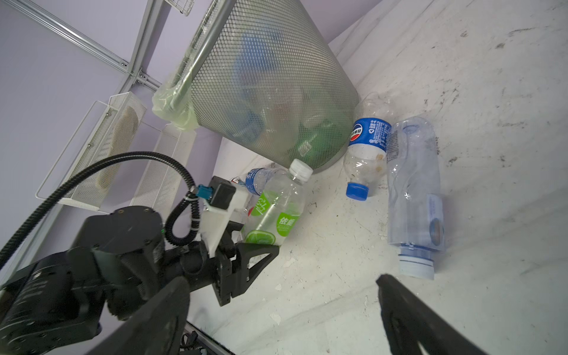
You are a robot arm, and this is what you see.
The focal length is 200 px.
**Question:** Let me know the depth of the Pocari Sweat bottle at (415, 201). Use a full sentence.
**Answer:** Along the camera's viewing axis, the Pocari Sweat bottle at (415, 201) is 0.225 m out.

